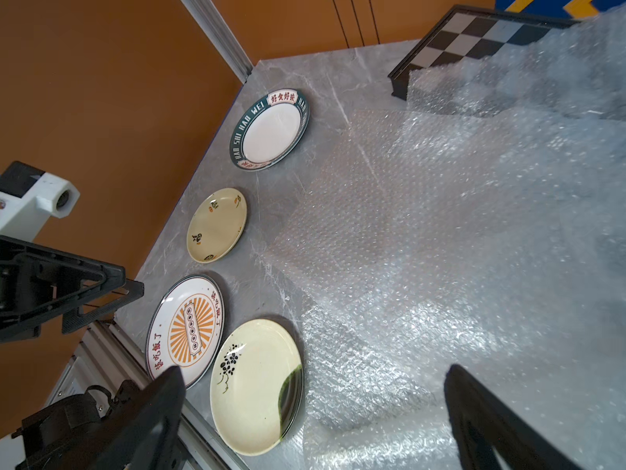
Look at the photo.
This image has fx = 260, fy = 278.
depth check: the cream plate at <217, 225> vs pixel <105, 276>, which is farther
The cream plate at <217, 225>
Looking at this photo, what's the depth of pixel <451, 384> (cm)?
9.1 cm
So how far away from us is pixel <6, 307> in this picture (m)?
0.177 m
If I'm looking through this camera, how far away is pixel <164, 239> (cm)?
60.7 cm
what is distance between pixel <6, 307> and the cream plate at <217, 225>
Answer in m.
0.367 m
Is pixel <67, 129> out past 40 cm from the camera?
Yes
